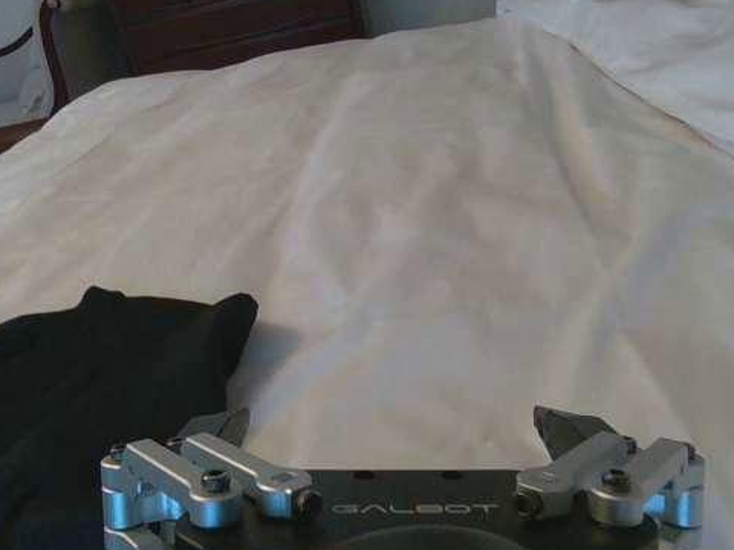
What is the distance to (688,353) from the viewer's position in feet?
1.041

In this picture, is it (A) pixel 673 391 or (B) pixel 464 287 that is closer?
(A) pixel 673 391

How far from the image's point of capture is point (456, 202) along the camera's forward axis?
1.697ft

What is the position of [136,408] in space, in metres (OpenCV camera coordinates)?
(-0.139, 0.081, 0.361)

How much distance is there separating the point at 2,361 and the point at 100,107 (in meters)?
0.899

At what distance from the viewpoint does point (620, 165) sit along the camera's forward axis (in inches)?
20.31

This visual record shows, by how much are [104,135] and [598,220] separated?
2.714 feet

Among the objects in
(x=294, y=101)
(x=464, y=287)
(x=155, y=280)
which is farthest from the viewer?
(x=294, y=101)

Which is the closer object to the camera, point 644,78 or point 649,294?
point 649,294

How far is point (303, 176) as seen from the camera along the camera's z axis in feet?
2.091

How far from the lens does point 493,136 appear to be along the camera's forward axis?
2.033ft

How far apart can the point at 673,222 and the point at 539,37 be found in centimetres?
62.8

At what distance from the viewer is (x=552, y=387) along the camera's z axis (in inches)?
12.68

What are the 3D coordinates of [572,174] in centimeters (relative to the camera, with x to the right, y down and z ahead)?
(18.2, -8.8, 52.9)

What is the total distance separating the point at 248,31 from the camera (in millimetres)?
2743

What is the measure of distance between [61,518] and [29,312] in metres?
0.271

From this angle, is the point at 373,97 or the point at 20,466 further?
the point at 373,97

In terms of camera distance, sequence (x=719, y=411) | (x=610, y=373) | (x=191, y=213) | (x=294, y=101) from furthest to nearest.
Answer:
(x=294, y=101) → (x=191, y=213) → (x=610, y=373) → (x=719, y=411)

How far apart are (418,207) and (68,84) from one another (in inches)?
106.77

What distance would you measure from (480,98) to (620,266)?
0.389 metres

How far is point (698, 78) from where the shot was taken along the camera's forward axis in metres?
0.537

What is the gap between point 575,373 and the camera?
12.83 inches

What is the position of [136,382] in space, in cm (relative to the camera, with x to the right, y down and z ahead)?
(-14.8, 6.9, 38.2)
